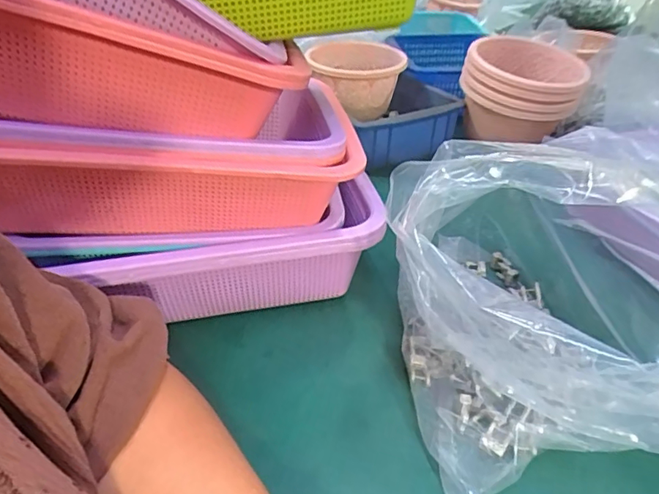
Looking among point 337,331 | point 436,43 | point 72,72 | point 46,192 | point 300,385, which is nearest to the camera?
point 72,72

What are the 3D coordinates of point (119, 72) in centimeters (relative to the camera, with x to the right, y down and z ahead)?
(-12.1, -10.1, 29.1)

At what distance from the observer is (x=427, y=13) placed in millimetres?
1234

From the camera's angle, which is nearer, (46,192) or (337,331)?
(46,192)

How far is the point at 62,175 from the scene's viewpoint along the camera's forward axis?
322 mm

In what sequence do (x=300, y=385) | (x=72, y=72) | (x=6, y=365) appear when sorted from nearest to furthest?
(x=6, y=365)
(x=72, y=72)
(x=300, y=385)

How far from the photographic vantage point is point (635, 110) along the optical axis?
59.8cm

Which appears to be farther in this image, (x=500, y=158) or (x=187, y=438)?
(x=500, y=158)

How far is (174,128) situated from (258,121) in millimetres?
54

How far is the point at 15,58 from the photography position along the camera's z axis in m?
0.28

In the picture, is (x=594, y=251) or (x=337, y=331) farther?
(x=337, y=331)

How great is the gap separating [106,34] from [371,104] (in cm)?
49.1

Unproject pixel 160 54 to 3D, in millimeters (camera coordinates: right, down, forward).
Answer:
(-94, -107, 281)

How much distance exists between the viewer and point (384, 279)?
0.48 meters

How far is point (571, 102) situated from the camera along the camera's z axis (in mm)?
645

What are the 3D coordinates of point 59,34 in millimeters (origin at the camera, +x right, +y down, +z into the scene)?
(-146, -115, 273)

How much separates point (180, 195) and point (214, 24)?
12.0cm

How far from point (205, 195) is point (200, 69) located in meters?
0.09

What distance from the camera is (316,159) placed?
0.34 metres

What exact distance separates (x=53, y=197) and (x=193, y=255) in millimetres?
99

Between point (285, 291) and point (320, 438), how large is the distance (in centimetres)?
12.7

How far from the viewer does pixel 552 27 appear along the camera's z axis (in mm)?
1025

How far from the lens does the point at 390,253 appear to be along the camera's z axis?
512mm
